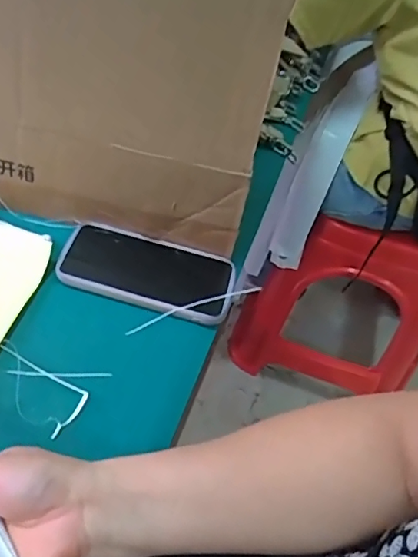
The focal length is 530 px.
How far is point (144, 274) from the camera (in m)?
0.522
